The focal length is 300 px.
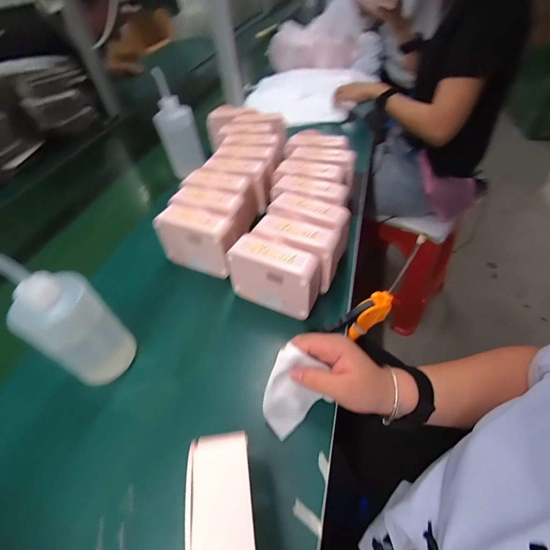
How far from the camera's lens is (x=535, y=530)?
0.198 meters

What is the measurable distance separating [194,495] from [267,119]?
0.673 m

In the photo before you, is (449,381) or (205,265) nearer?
(449,381)

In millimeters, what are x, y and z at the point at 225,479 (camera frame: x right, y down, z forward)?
(-39, 163, 240)

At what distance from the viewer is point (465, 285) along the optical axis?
132.8 cm

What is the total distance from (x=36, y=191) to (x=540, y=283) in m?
1.849

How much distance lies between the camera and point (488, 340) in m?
1.223

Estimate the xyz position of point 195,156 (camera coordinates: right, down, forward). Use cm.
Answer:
(-18.5, -27.6, 70.4)

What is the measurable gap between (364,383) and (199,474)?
18.3cm

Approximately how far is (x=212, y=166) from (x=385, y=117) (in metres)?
0.487

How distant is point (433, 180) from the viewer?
2.533ft

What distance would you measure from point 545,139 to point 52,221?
249.0 centimetres

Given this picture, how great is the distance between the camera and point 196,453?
9.95 inches

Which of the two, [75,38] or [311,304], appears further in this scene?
[75,38]

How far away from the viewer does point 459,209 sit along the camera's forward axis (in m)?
0.873

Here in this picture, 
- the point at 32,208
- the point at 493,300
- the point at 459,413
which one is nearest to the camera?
the point at 459,413

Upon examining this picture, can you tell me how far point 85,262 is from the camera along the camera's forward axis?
94.8 centimetres

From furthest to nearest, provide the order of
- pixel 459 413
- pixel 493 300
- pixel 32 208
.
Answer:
pixel 493 300, pixel 32 208, pixel 459 413

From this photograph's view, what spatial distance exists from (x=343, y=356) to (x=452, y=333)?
45.90 inches

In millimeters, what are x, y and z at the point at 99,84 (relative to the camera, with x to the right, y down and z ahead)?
(-571, -621, 982)

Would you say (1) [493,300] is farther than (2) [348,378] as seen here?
Yes

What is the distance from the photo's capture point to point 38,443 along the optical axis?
1.232 feet

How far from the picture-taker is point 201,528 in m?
0.220
